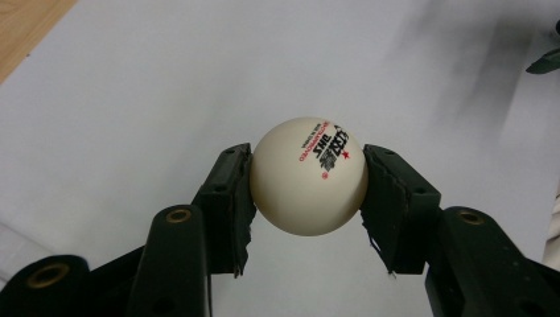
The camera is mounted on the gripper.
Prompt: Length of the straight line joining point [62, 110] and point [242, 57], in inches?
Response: roughly 6.7 in

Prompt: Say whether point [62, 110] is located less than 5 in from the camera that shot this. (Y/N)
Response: N

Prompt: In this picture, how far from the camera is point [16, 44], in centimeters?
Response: roughly 27.4 cm

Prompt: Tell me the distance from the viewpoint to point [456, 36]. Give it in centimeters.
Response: roughly 30.3 cm

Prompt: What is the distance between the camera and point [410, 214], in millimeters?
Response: roughly 65 mm

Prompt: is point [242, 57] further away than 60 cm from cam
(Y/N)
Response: N

